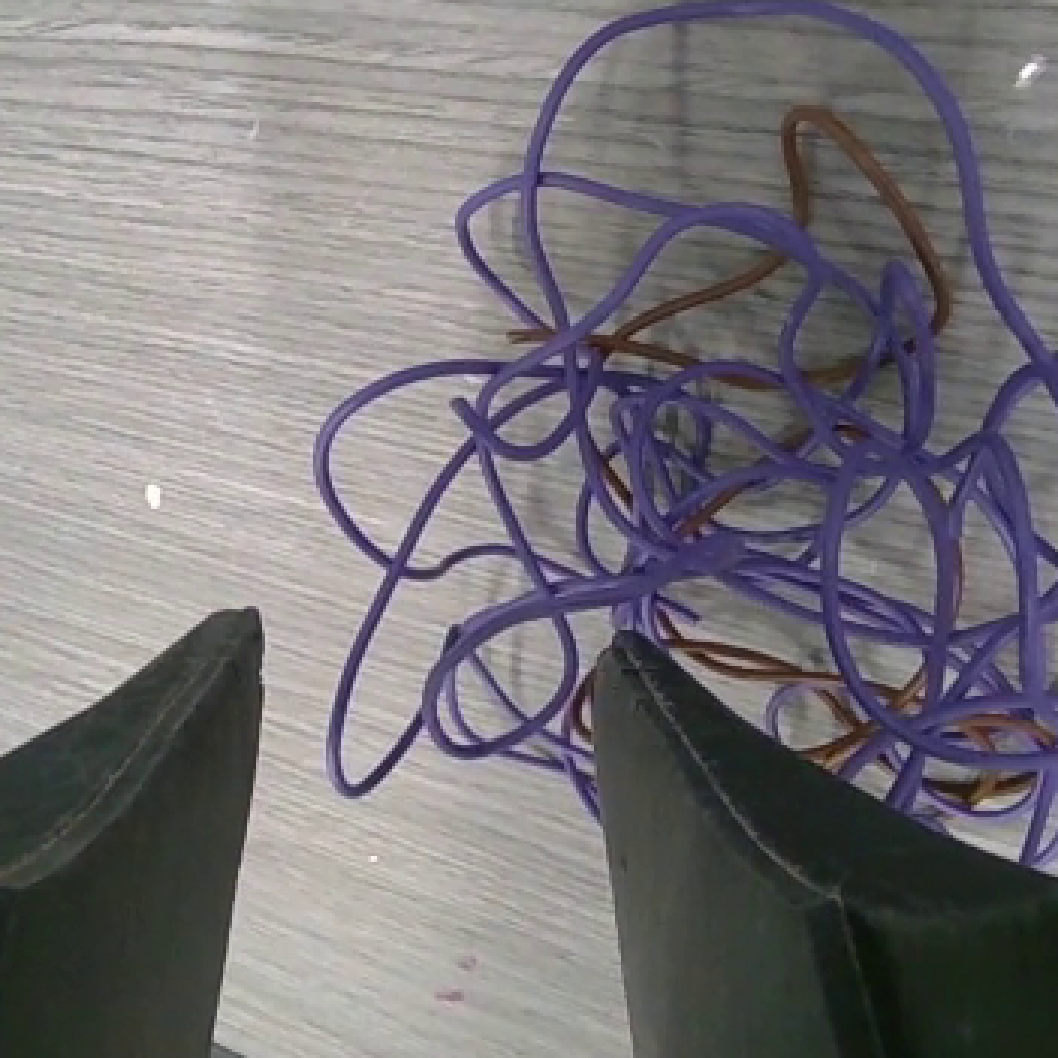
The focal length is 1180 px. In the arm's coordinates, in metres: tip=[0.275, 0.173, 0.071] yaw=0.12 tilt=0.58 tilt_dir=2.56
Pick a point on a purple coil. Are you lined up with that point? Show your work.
Purple coil: pixel (866, 456)
Spot straight below the gripper: (579, 467)
Offset right in the image ≈ 0.044 m
Offset up in the image ≈ 0.013 m
Image right, in the arm's axes = (cos(yaw), sin(yaw)) = (cos(0.12), sin(0.12)) = (0.993, 0.120)
Image up, in the arm's axes = (-sin(yaw), cos(yaw)) = (-0.120, 0.993)
Move = offset right × image right + offset up × image up = 0.044 × (0.993, 0.120) + 0.013 × (-0.120, 0.993) = (0.042, 0.018) m
Goal = tip + move = (0.275, 0.173) + (0.042, 0.018) = (0.317, 0.191) m
Distance to move = √(0.042² + 0.018²) = 0.046 m
Lined up (within 0.02 m)? 0.046 ≥ 0.02, so no
